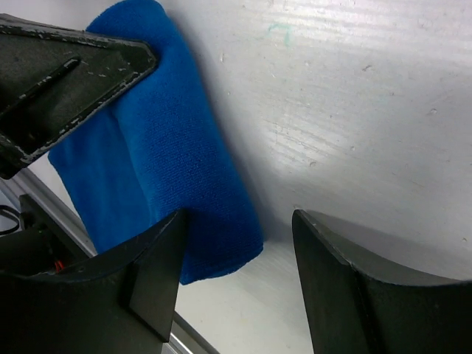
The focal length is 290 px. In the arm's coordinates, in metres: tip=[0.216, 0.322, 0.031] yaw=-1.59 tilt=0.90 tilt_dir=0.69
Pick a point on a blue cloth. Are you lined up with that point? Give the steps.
Blue cloth: at (150, 158)
Spot straight below the gripper: (243, 214)
Gap right in the image ≈ -0.044 m
Gap up in the image ≈ 0.028 m
Image right, in the arm's axes = (cos(yaw), sin(yaw)) = (cos(-1.59), sin(-1.59)) = (-0.019, -1.000)
Image up, in the arm's axes = (-sin(yaw), cos(yaw)) = (1.000, -0.019)
Move = gap right × image right + gap up × image up = -0.044 × (-0.019, -1.000) + 0.028 × (1.000, -0.019) = (0.029, 0.043) m
Target = tip + move = (0.216, 0.322) + (0.029, 0.043) = (0.245, 0.365) m
Distance to move = √(0.029² + 0.043²) = 0.052 m
Lined up (within 0.02 m)? 0.052 ≥ 0.02, so no
